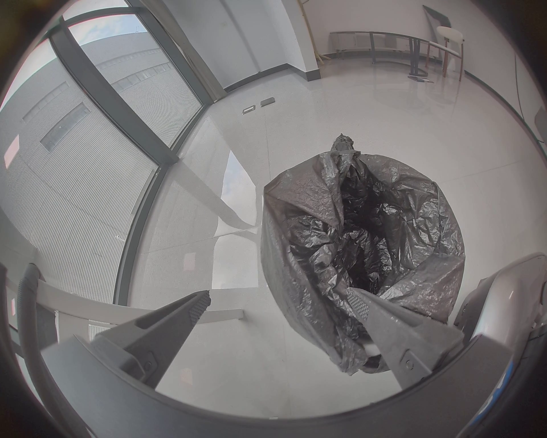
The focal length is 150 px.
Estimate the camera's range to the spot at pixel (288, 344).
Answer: Approximately 11.4 inches.
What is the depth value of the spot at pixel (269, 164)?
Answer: It's 23.9 inches away.
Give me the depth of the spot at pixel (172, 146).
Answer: Looks like 45.5 inches.
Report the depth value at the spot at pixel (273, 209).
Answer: Close to 6.1 inches.
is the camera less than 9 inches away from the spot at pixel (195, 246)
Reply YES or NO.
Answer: NO
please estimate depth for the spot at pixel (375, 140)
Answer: About 18.8 inches from the camera.
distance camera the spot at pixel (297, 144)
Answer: That's 24.0 inches.
